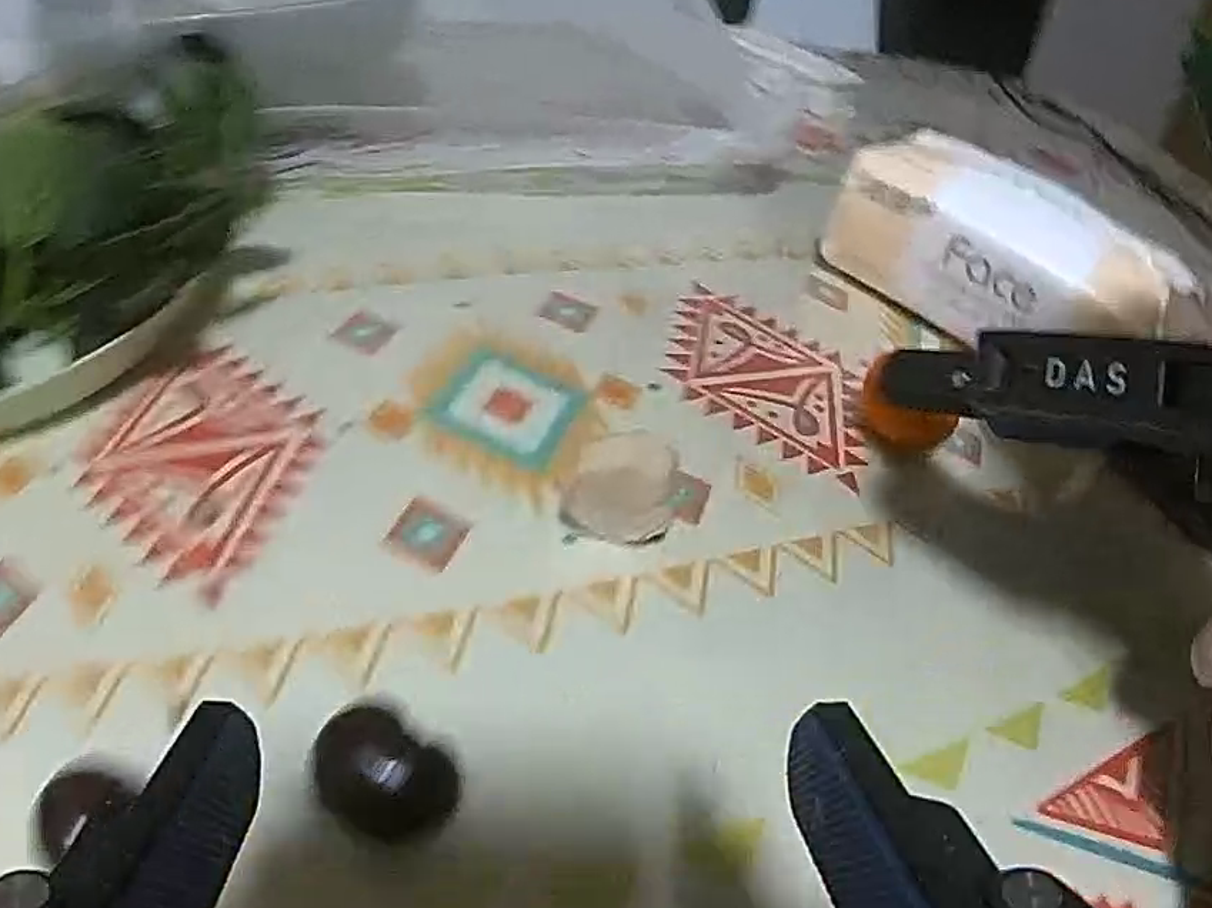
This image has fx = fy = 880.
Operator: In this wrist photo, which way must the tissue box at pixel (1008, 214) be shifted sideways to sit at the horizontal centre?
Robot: Left.
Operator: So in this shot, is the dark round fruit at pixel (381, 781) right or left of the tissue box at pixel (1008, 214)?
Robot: Left.
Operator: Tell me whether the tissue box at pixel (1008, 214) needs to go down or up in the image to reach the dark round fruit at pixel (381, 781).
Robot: Down.
